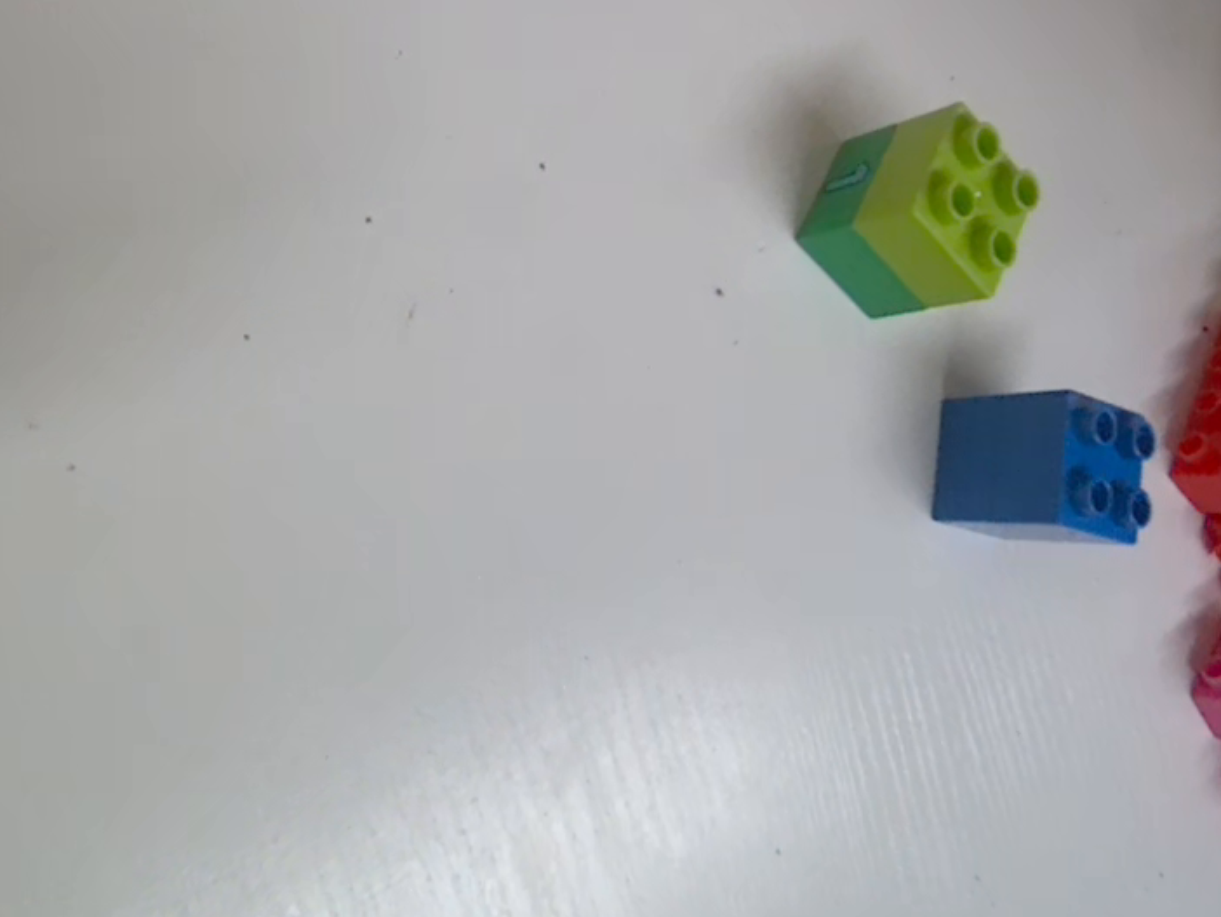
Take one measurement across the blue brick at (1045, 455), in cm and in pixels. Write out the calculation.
Actual size ≈ 3.4 cm
Endpoints: (1039, 536), (1050, 392)
Size in pixels = √((1050 - 1039)² + (536 - 392)²) = 144 px
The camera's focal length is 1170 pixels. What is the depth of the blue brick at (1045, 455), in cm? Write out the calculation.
Distance from the camera = focal length · actual size / size in pixels = 1170 · 3.4 / 144 = 27.6 cm
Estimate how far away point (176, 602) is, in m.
0.214
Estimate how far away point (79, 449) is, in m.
0.208
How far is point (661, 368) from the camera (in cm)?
27.1
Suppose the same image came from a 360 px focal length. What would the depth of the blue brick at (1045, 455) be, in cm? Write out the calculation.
Distance from the camera = focal length · actual size / size in pixels = 360 · 3.4 / 144 = 8.5 cm
